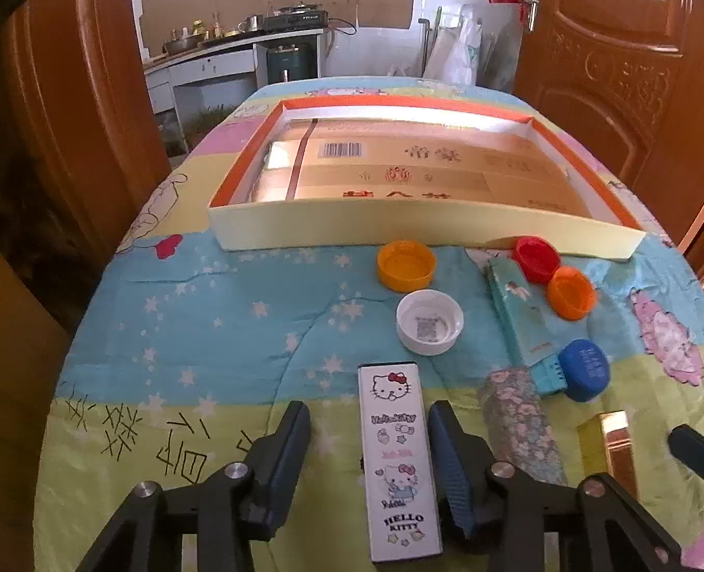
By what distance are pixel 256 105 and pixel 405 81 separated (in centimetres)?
28.6

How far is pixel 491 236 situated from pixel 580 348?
0.277 feet

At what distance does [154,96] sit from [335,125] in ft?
5.846

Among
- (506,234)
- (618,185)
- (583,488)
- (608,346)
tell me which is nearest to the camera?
(583,488)

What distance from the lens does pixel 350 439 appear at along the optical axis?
11.3 cm

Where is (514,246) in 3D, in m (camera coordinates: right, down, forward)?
(0.100, -0.027, 0.180)

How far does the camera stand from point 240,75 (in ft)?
4.827

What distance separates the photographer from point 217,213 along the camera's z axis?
6.45 inches

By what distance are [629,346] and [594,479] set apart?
0.124 metres

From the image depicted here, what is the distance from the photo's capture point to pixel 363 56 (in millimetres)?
1622

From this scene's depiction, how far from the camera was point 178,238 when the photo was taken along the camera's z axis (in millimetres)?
197

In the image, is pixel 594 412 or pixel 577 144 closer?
pixel 594 412

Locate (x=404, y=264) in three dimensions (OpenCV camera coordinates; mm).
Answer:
(27, -12, 166)

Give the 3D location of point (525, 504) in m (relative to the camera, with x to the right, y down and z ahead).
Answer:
(0.041, 0.051, 0.054)

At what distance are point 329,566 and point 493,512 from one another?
0.065 m

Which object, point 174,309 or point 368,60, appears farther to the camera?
point 368,60

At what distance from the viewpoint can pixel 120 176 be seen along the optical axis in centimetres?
20.9

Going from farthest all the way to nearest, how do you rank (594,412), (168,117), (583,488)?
(168,117) > (594,412) > (583,488)

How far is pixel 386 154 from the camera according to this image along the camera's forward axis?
25.7 centimetres

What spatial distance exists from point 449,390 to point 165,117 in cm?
209.2

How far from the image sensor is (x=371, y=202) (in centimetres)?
16.2

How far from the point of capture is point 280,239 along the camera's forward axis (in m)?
0.180

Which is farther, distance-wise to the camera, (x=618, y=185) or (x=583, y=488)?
(x=618, y=185)
